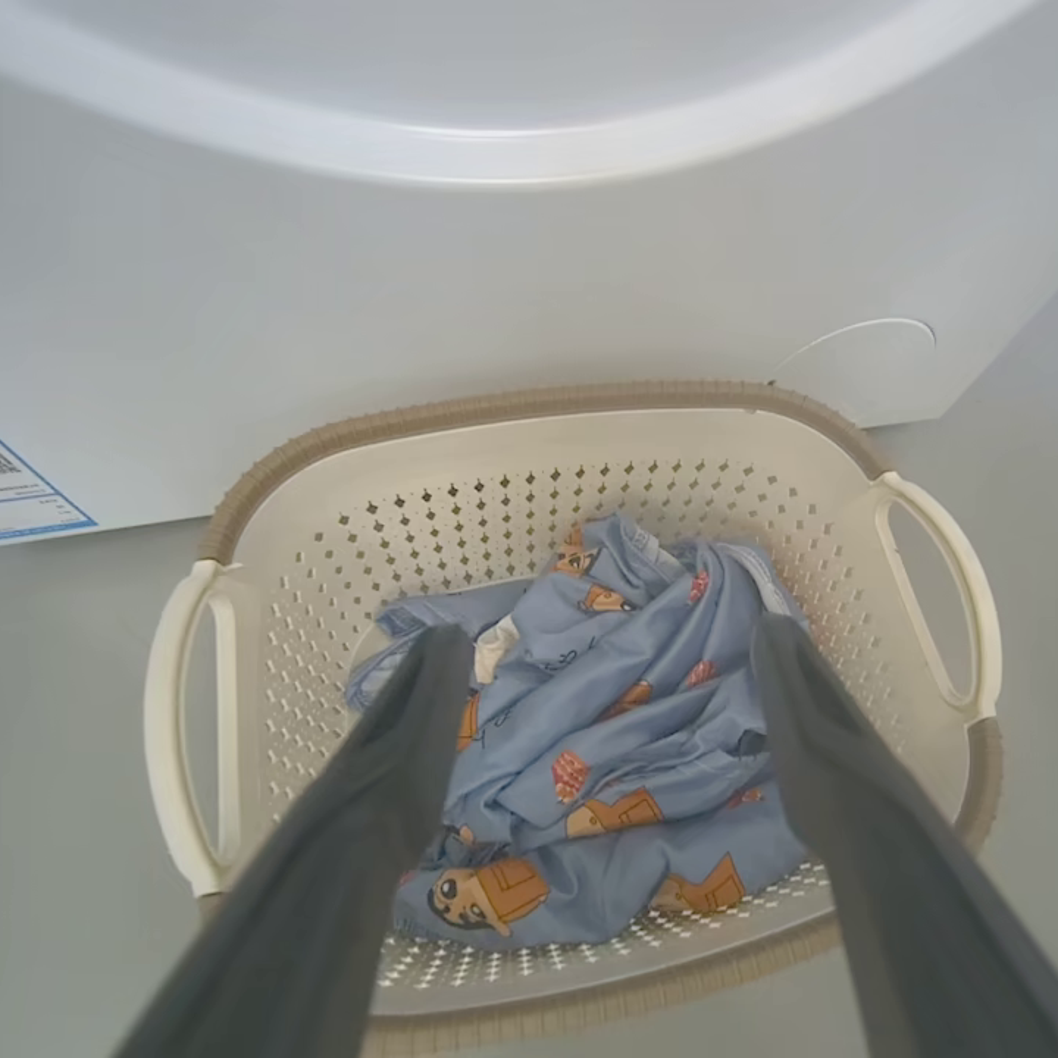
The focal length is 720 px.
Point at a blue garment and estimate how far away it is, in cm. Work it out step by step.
Pixel: (614, 805)
Opposite edges: (553, 566), (631, 917)
Apparent size = √((631 − 553)² + (917 − 566)²) = 360 px
Real size ≈ 16.4 cm
Distance = focal length × real size ÷ apparent size = 720 × 16.4 ÷ 360 = 32.8 cm
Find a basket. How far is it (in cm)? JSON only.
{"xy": [426, 497], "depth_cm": 34.5}
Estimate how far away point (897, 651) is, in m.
0.332
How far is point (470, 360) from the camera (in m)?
0.326
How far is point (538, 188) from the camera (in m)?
0.254
